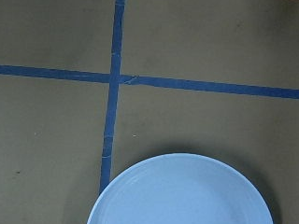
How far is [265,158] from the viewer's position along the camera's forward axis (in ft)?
1.592

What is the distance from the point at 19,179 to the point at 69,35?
16.5cm

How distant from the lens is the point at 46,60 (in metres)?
0.448

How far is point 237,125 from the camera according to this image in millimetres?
477

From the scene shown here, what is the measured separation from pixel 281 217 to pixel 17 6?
0.364 metres

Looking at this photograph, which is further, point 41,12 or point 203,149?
point 203,149

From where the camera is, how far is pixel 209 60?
1.519 feet

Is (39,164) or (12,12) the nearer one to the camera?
(12,12)

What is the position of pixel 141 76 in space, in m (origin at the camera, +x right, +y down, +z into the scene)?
(-0.008, -0.038, 0.460)

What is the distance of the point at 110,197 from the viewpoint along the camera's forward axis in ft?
1.524

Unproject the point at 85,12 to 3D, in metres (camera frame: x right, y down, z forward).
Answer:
(-0.066, -0.104, 0.444)

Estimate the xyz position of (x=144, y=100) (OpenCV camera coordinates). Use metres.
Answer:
(-0.006, -0.013, 0.464)

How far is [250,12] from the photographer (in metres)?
0.458

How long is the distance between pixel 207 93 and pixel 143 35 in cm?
9.1

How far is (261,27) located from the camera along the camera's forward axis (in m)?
0.462

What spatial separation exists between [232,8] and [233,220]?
228 millimetres

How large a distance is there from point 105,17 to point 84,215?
0.712 ft

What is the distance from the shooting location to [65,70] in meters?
0.452

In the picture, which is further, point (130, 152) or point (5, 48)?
point (130, 152)

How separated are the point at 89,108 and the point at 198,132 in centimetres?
12.0

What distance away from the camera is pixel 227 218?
48.8cm
